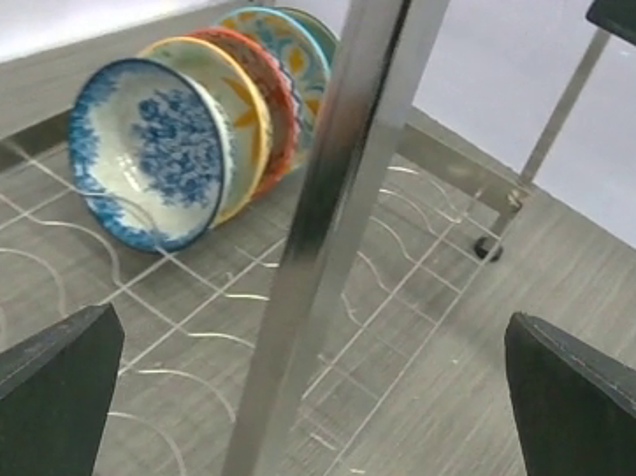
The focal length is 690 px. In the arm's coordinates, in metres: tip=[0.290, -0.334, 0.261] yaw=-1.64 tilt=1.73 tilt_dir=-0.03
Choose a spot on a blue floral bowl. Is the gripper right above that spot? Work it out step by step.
Blue floral bowl: at (148, 130)
Going straight down, the gripper lands at: (282, 407)
Gap right in the image ≈ -0.080 m
Gap up in the image ≈ 0.296 m
Image right, in the arm's axes = (cos(yaw), sin(yaw)) = (cos(-1.64), sin(-1.64)) = (-0.069, -0.998)
Image up, in the arm's axes = (-sin(yaw), cos(yaw)) = (0.998, -0.069)
Move = gap right · image right + gap up · image up = -0.080 · (-0.069, -0.998) + 0.296 · (0.998, -0.069) = (0.301, 0.059) m
Goal = tip + move = (0.290, -0.334) + (0.301, 0.059) = (0.591, -0.275) m
Length of the move = √(0.301² + 0.059²) = 0.307 m
Lined up (within 0.02 m)? 0.307 ≥ 0.02, so no
